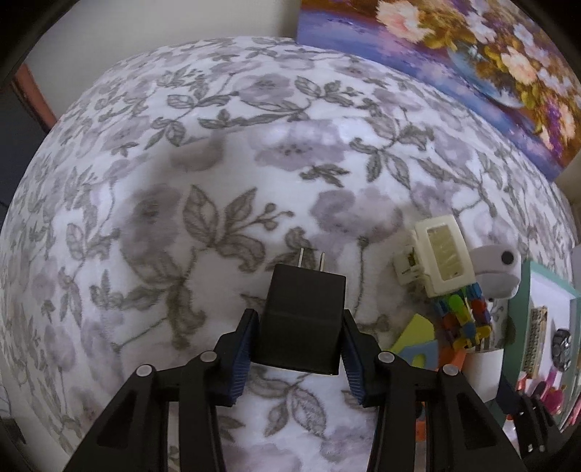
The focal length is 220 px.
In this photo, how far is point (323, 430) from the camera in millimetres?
111

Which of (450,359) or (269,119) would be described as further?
(269,119)

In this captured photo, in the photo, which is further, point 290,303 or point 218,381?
point 290,303

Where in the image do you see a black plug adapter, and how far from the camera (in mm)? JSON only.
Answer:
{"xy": [303, 320], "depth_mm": 100}

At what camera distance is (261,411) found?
0.114m

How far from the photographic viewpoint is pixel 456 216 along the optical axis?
0.157 meters

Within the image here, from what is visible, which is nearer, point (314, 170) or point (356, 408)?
point (356, 408)

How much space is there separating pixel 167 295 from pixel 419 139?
25.5cm

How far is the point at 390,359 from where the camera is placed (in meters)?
0.071

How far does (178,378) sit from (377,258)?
0.438ft

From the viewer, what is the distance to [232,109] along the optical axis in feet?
0.584

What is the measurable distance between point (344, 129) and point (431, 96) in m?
0.198

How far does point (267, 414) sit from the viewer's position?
113 millimetres

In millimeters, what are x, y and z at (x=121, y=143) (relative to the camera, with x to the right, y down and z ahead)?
(-189, -123, 165)

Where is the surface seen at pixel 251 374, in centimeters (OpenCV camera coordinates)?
(-2.6, 7.2, 12.0)

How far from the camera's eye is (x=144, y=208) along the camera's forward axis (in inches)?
5.70

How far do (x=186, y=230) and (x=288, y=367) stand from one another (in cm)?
11.1

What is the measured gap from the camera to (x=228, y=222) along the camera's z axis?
145mm
